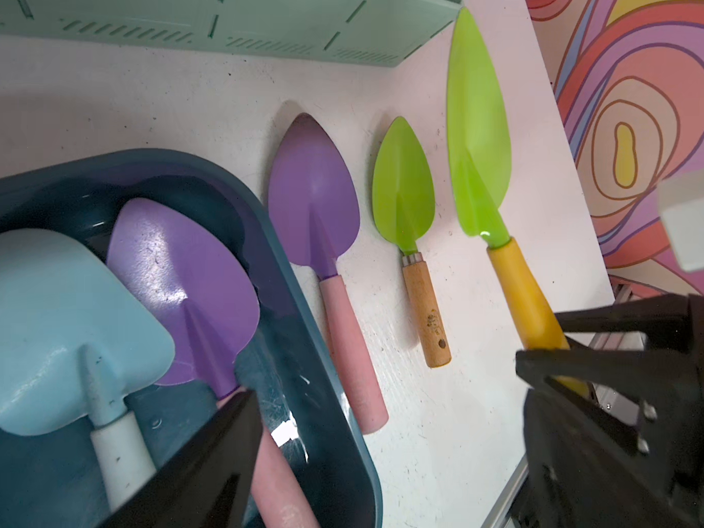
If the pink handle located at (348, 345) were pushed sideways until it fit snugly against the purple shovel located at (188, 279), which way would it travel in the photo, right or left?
Left.

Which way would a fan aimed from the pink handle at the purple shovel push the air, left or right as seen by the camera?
Left.

